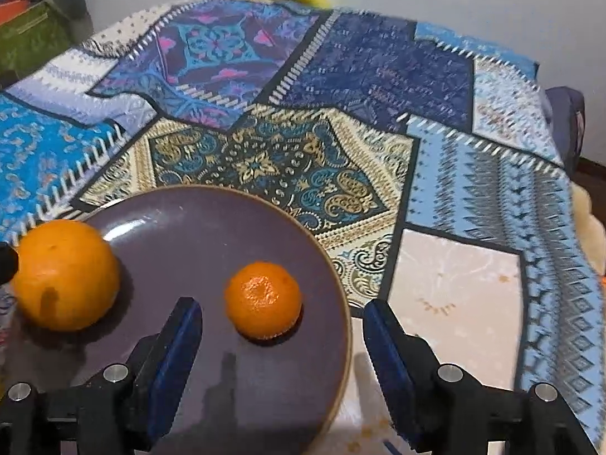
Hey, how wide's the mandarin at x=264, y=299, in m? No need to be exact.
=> Around 0.04 m.
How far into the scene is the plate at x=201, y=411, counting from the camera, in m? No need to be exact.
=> Around 0.15 m.
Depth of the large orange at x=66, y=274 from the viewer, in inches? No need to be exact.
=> Around 6 in.
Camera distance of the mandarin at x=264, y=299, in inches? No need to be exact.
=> Around 6 in.
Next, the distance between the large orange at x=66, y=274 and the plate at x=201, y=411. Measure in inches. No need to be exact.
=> Around 4 in.
